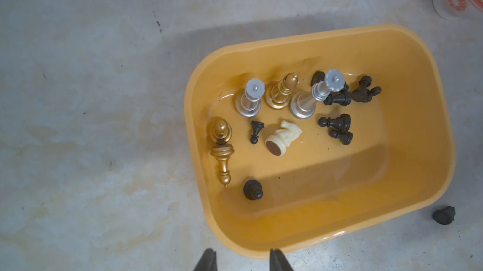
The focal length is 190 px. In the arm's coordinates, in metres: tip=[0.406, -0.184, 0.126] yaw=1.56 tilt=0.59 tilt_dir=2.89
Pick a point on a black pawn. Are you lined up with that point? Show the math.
Black pawn: pixel (252, 190)
Going straight down, the gripper lands at: (225, 221)
Offset right in the image ≈ 0.031 m
Offset up in the image ≈ 0.020 m
Image right, in the arm's axes = (cos(yaw), sin(yaw)) = (cos(1.56), sin(1.56)) = (0.011, 1.000)
Image up, in the arm's axes = (-sin(yaw), cos(yaw)) = (-1.000, 0.011)
Move = offset right × image right + offset up × image up = 0.031 × (0.011, 1.000) + 0.020 × (-1.000, 0.011) = (-0.020, 0.031) m
New position = tip + move = (0.406, -0.184) + (-0.020, 0.031) = (0.386, -0.153) m
Distance to move = √((-0.020)² + 0.031²) = 0.037 m
Lined up (within 0.02 m)? 0.037 ≥ 0.02, so no
